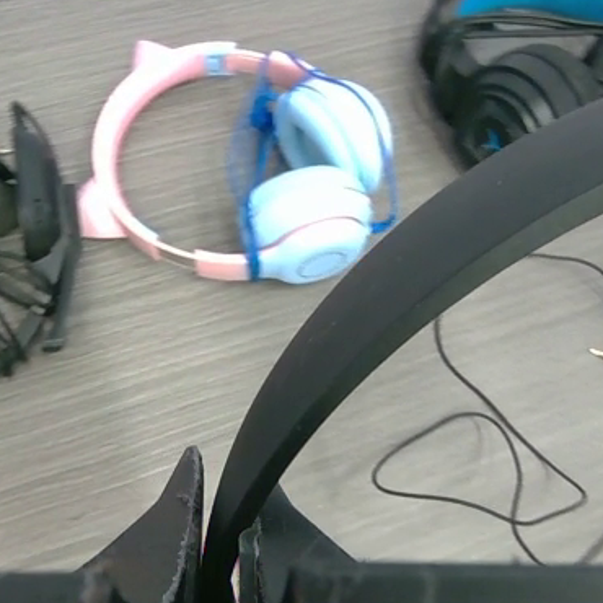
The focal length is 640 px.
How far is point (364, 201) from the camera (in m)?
0.42
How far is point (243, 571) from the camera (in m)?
0.09
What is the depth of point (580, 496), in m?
0.46
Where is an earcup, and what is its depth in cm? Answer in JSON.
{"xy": [325, 123], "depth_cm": 41.6}
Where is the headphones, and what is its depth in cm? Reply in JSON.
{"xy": [307, 220], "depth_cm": 39.8}
